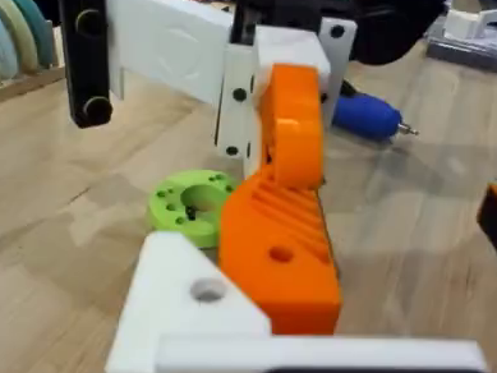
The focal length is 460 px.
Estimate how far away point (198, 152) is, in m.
0.494
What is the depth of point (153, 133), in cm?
51.5
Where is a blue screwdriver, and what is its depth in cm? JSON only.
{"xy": [367, 113], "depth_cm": 53.3}
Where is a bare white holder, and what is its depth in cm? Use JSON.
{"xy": [183, 311], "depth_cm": 12.6}
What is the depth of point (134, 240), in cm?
38.3
